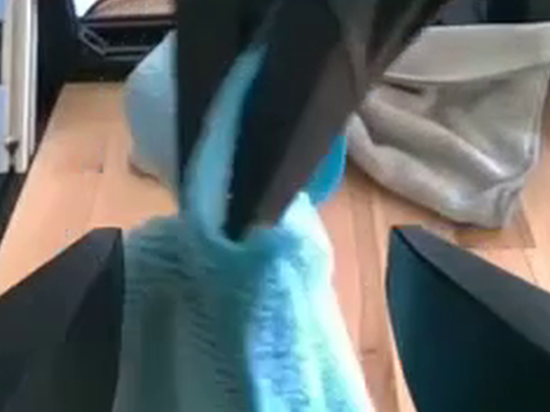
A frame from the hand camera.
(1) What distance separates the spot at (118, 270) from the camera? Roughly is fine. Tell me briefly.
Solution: I'd say 10 centimetres.
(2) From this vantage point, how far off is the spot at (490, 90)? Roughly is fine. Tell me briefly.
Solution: Approximately 52 centimetres.
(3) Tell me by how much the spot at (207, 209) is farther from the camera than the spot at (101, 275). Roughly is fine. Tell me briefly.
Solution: 4 centimetres.
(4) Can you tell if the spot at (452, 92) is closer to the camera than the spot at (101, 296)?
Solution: No.
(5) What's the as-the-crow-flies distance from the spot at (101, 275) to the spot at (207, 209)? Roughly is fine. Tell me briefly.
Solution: I'd say 4 centimetres.
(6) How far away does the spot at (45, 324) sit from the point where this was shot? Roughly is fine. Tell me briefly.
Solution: Approximately 7 centimetres.
